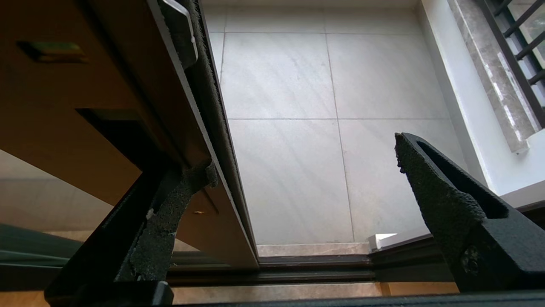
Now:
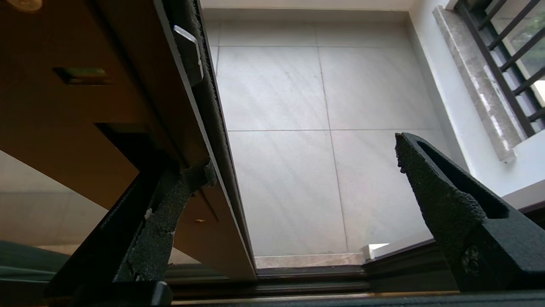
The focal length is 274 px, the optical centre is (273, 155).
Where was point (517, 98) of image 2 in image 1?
[533, 87]
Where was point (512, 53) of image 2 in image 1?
[528, 41]
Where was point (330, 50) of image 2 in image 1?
[338, 36]
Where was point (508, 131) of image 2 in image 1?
[521, 121]
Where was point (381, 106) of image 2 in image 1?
[390, 95]
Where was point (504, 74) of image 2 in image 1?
[519, 62]
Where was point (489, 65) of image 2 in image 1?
[504, 53]
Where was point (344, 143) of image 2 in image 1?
[352, 132]
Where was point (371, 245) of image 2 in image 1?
[378, 235]
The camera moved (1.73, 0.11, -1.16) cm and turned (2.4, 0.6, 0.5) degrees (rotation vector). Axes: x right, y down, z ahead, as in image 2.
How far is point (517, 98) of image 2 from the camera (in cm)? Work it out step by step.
Match in image 1: (533, 87)
Lens distortion: too large to triangulate
Depth ≈ 113.9 cm
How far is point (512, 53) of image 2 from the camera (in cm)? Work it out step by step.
Match in image 1: (528, 41)
Lens distortion: small
With the camera's turn undone = (528, 41) rotated by (-2.4, -0.6, -0.5) degrees = (518, 53)
Disparity in x = 518 - 512 = 6 px, too small to triangulate
Depth ≈ 119.3 cm
